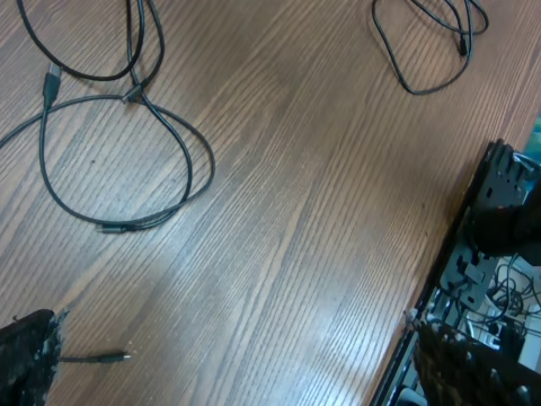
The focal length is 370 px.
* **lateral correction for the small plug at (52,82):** left
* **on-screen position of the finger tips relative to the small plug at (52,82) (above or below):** below
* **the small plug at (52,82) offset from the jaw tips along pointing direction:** 0.35 m
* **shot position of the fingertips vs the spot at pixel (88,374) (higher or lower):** higher
